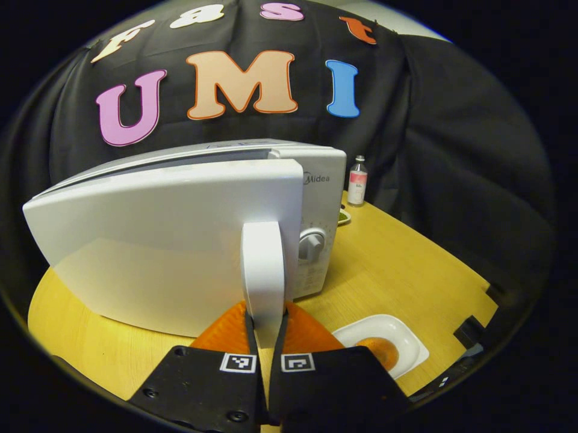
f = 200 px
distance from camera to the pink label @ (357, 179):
59.8 cm
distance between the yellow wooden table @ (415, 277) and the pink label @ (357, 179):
39.0 cm
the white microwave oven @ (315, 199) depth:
19.9 cm
